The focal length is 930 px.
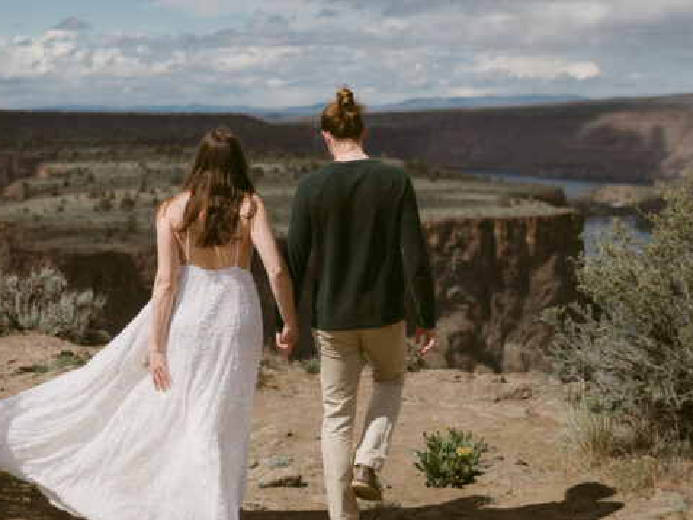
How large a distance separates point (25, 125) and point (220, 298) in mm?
65594

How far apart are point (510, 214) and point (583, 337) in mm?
15837

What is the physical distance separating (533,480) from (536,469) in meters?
0.23

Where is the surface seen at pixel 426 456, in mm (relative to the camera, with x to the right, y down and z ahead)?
(484, 1218, 5919)

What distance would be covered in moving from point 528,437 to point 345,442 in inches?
115

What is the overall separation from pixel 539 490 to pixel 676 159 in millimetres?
77583

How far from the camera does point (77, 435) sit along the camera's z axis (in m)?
4.80

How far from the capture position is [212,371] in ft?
14.7

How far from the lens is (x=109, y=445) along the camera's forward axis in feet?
15.4

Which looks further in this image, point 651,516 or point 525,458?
point 525,458

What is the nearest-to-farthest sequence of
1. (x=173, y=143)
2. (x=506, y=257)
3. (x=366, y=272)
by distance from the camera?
(x=366, y=272) < (x=506, y=257) < (x=173, y=143)

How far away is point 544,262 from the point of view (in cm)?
2184

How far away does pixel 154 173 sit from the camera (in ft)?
106

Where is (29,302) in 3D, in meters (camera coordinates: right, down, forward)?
(-3.70, 0.50, 10.65)

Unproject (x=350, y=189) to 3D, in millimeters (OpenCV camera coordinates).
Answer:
(15, -328, 4336)

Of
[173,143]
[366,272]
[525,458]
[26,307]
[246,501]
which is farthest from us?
[173,143]

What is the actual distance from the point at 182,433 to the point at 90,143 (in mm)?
51582

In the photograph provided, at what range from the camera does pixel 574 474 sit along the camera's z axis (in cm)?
602

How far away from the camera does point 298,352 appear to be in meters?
18.0

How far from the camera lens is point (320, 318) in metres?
4.39

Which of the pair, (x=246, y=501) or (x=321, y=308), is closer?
(x=321, y=308)

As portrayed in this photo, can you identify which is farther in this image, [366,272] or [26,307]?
[26,307]

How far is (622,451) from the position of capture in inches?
239
